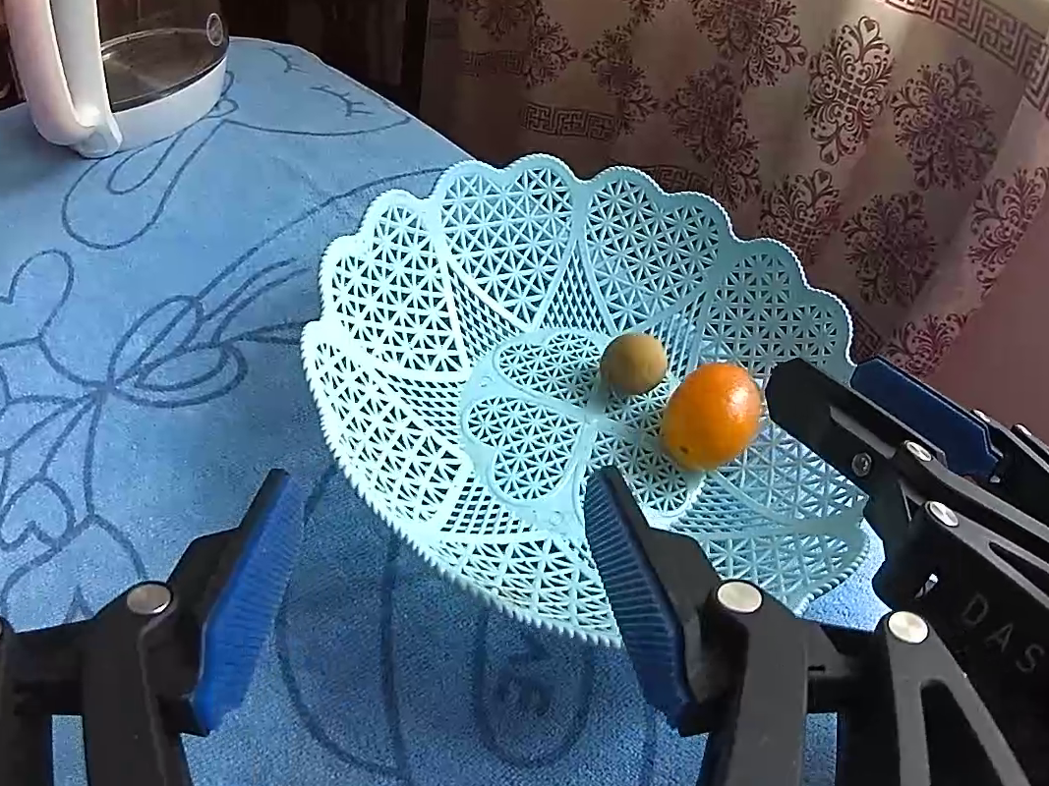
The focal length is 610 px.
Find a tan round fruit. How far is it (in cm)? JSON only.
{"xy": [634, 362], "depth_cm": 22.6}
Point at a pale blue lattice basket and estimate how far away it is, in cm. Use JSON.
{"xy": [411, 364], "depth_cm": 22.9}
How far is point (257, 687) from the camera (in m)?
0.154
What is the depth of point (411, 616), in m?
0.175
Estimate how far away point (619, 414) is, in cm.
23.5
